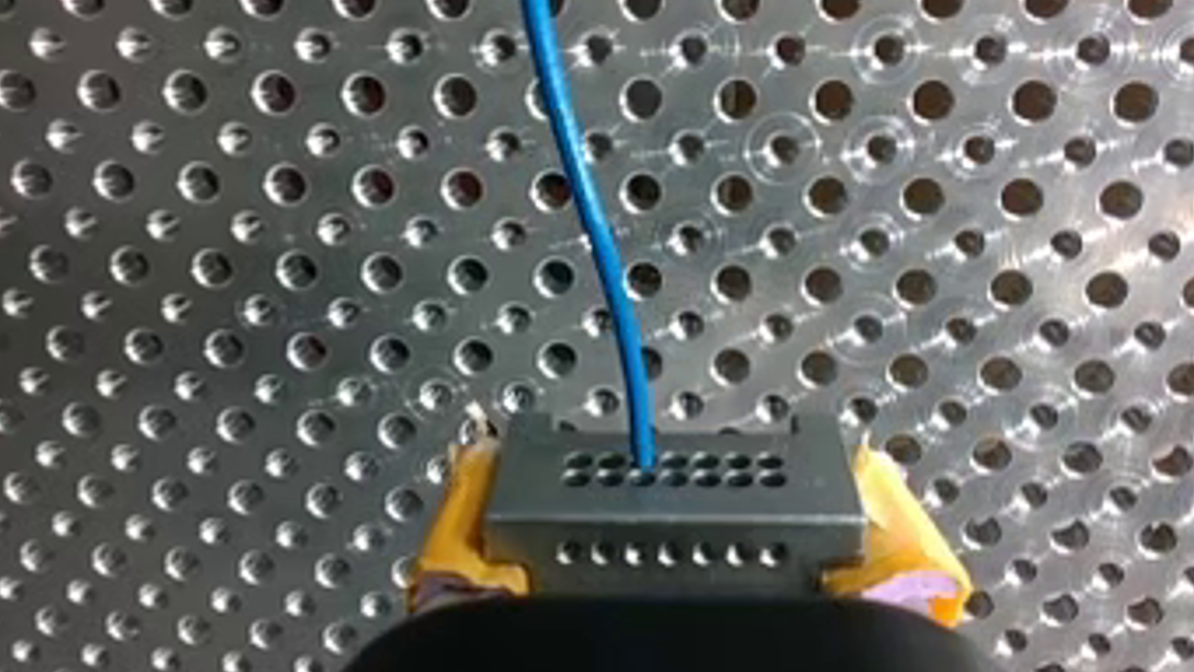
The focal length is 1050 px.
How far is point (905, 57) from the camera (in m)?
0.216
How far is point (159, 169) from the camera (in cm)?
23.8
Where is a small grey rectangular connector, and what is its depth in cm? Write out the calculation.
Pixel: (733, 523)
Endpoints: (488, 505), (859, 505)
Size in pixels = 859 − 488 = 371 px
Physical size ≈ 4.1 cm
Distance = focal length × physical size / size in pixels = 1050 × 4.1 / 371 = 11.6 cm
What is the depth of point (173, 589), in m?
0.278
